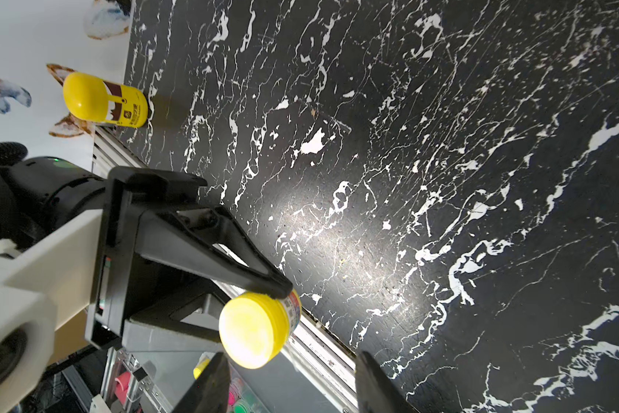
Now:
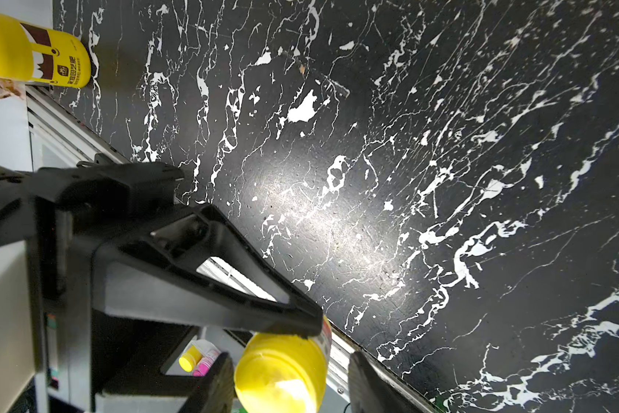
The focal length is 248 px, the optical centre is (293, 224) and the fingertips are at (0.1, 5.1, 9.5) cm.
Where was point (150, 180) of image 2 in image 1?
[182, 181]
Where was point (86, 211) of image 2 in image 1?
[140, 193]
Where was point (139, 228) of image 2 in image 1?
[170, 207]
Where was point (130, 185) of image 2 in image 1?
[168, 181]
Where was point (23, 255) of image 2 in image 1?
[100, 216]
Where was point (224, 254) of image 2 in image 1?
[228, 241]
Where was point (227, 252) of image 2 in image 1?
[230, 239]
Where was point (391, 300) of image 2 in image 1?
[392, 315]
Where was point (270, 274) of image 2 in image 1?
[258, 257]
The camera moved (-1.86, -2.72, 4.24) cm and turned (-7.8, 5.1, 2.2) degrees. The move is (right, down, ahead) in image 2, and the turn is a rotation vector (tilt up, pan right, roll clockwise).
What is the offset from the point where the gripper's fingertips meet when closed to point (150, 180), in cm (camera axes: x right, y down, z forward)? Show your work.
Match in image 1: (182, 181)
Lens distortion: small
Corrected for the turn = (182, 181) rotated by (7.8, -5.1, -2.2) degrees = (148, 147)
Shift in y = 147 - 180 = -33 px
Pixels from centre = 147 - 224 = -77 px
Depth = (focal length · move down - pixels from centre · move ahead) / shift = (248 · (-2.72) - (-77) · 4.24) / (-33) = (-674.56 - (-326.48)) / (-33) = -348.08 / (-33) = 10.5 cm
Right of the camera ≈ -6.0 cm
Down from the camera ≈ -1.7 cm
Offset = (right, down, depth) - fingertips = (-6.0, -1.7, 10.5) - (0.1, 5.1, 9.5) = (-6.1, -6.8, 1.0) cm
Is that point where the fingertips would close? no
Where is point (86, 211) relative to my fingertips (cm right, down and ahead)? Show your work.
Match in image 1: (140, 193)
Lens distortion: small
Corrected for the turn = (140, 193) rotated by (7.8, -5.1, -2.2) degrees = (101, 162)
Shift in y = 162 - 211 = -49 px
Pixels from centre = 162 - 224 = -62 px
Depth = (focal length · move down - pixels from centre · move ahead) / shift = (248 · (-2.72) - (-62) · 4.24) / (-49) = (-674.56 - (-262.88)) / (-49) = -411.68 / (-49) = 8.4 cm
Right of the camera = (x - centre x) · depth / focal length = (86 - 293) · 8.4 / 248 = -7.0 cm
Down from the camera = (y - centre y) · depth / focal length = (211 - 224) · 8.4 / 248 = -0.4 cm
Offset = (right, down, depth) - fingertips = (-7.0, -0.4, 8.4) - (0.1, 5.1, 9.5) = (-7.1, -5.5, -1.1) cm
Is that point where the fingertips would close? no
